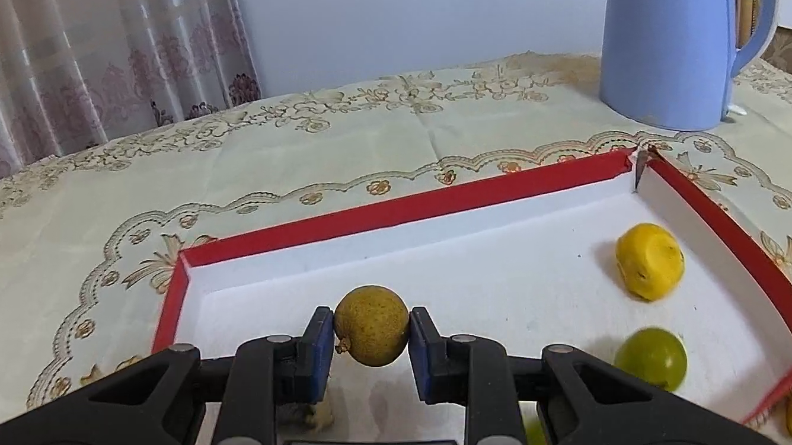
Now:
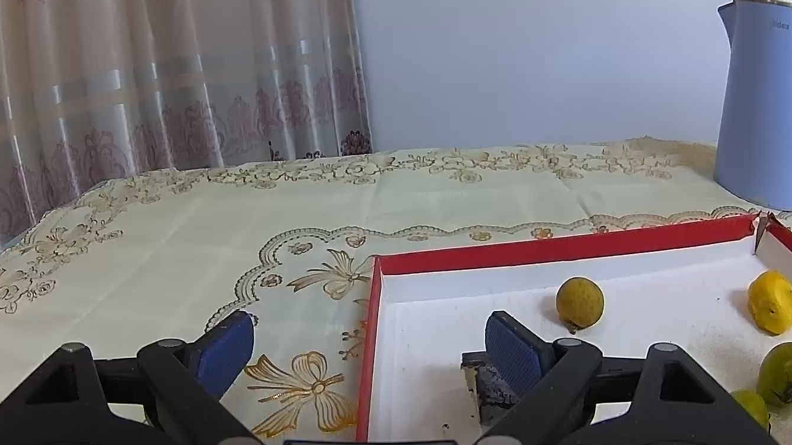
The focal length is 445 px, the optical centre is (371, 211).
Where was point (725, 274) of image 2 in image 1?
[593, 220]
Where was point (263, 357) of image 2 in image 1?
[94, 367]
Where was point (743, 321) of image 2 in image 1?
[608, 283]
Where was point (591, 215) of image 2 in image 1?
[441, 157]
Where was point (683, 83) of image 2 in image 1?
out of view
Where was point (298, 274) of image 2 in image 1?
[133, 267]
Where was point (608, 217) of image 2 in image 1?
[459, 158]
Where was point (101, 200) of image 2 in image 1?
out of view
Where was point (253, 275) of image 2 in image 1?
[96, 274]
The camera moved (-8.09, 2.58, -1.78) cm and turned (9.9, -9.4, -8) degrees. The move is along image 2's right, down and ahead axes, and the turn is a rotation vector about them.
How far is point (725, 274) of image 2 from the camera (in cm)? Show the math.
Match in image 1: (593, 220)
Lens distortion: too large to triangulate
Depth by eye ≈ 24.6 cm
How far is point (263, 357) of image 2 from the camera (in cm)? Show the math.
Match in image 1: (94, 367)
Lens distortion: too large to triangulate
Depth by eye ≈ 24.6 cm
